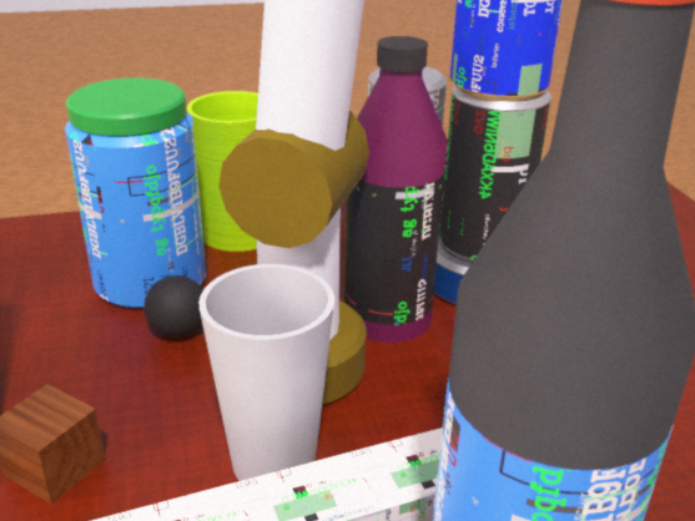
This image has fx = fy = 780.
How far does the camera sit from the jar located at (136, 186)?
20.2 inches
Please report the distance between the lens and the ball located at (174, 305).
20.3 inches
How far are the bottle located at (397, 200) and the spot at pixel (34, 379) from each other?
10.1 inches
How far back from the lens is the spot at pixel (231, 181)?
16.4 inches
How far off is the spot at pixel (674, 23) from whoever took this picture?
7.6 inches
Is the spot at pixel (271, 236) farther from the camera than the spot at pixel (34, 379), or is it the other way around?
the spot at pixel (34, 379)
